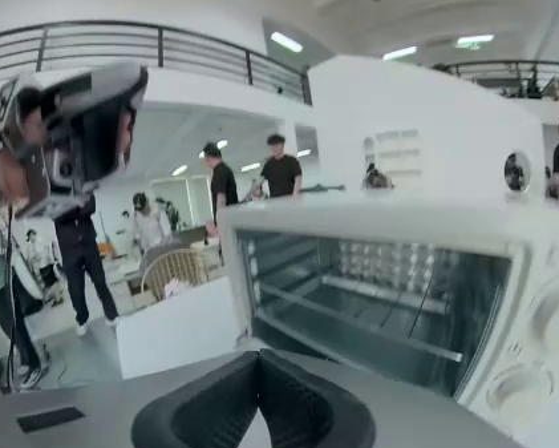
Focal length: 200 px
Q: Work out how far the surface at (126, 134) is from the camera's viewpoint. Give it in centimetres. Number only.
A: 16.7
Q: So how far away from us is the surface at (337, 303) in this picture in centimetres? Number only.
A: 38.2
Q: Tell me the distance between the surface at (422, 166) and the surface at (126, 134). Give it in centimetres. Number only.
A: 365.5
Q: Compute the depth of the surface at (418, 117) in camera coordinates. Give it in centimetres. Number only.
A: 266.6
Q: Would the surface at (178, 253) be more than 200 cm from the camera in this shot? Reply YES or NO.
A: NO
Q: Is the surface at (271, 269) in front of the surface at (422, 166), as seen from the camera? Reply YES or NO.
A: YES
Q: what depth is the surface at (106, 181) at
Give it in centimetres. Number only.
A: 17.0
